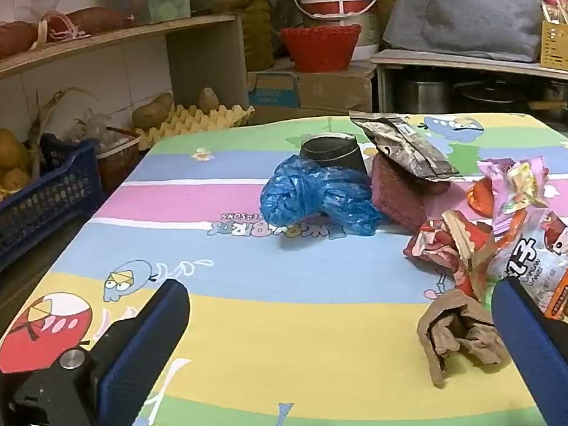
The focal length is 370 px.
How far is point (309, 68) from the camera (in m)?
0.98
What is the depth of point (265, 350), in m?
0.22
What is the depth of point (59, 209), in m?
0.47
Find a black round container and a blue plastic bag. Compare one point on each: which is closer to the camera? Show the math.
Black round container: pixel (323, 148), depth ≈ 35.8 cm
Blue plastic bag: pixel (300, 188), depth ≈ 31.4 cm
Depths: 31.4 < 35.8
Answer: blue plastic bag
